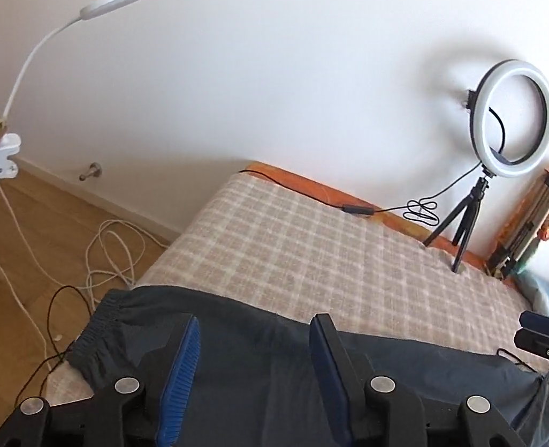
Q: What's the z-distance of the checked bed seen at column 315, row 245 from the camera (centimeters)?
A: It's about 55.2 cm away.
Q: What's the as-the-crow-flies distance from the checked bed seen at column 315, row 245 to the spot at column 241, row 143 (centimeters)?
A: Around 33.6 cm, point to point.
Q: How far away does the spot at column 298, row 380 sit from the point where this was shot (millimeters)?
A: Maybe 333 mm.
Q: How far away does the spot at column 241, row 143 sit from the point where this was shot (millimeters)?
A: I'd say 755 mm.
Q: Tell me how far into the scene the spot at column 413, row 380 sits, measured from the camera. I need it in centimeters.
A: It's roughly 36.2 cm from the lens.
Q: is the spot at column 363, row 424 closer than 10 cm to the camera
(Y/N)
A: Y
